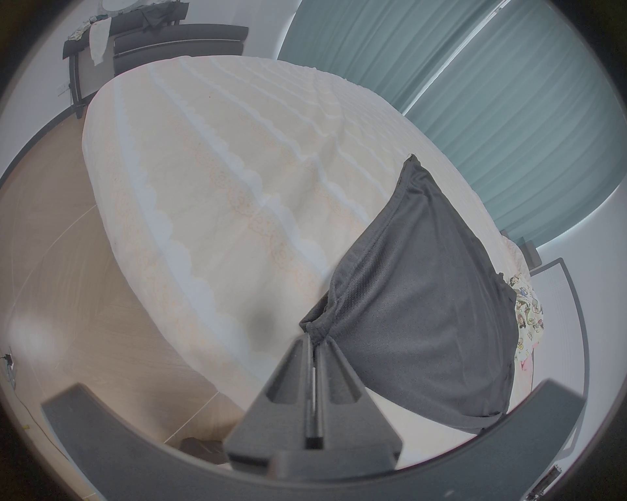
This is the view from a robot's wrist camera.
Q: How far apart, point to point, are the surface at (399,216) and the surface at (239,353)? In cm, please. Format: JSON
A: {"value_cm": 23.1}
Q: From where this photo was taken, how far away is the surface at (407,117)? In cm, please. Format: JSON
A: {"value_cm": 108.9}
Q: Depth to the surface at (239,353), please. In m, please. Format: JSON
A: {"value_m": 0.079}
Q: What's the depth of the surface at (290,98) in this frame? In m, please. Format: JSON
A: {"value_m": 0.244}
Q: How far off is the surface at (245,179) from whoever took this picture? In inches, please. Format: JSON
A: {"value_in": 5.1}
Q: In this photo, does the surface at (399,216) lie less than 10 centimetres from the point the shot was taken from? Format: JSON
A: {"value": false}
